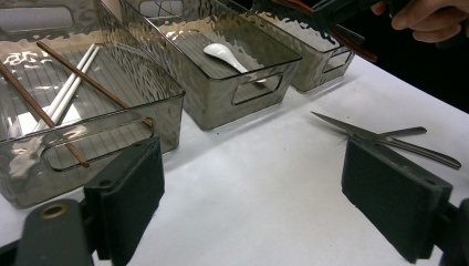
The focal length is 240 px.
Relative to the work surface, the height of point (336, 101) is 0 centimeters.
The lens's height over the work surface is 21 centimeters.
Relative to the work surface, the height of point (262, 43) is 6 centimeters.
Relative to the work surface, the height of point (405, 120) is 0 centimeters.
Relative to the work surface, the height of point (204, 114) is 3 centimeters.
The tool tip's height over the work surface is 13 centimeters.
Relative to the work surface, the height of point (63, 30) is 3 centimeters.
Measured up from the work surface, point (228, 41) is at 2 centimeters.
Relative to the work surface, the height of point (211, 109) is 4 centimeters.
